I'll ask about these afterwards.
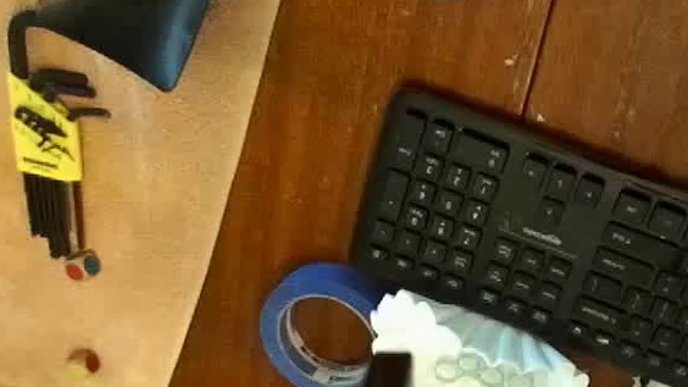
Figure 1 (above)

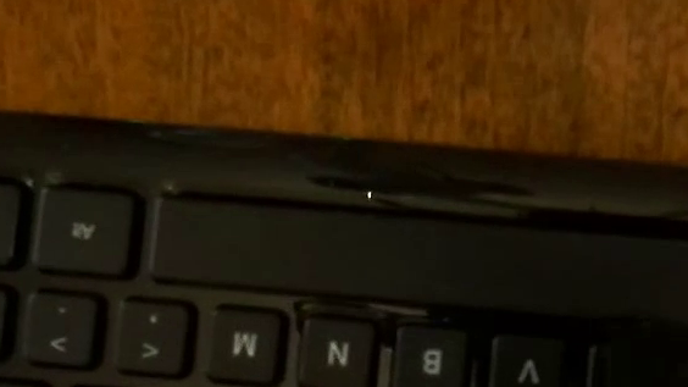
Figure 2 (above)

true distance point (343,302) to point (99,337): 5 centimetres
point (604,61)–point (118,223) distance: 11 centimetres
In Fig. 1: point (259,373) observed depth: 74 centimetres
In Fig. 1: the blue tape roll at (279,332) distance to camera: 69 centimetres
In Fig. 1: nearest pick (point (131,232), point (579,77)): Point (579,77)
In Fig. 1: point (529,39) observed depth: 55 centimetres
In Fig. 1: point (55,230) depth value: 74 centimetres
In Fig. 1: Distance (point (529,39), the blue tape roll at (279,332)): 29 centimetres
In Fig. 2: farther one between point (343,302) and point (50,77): Point (50,77)
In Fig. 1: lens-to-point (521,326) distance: 60 centimetres
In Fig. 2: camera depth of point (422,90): 20 centimetres
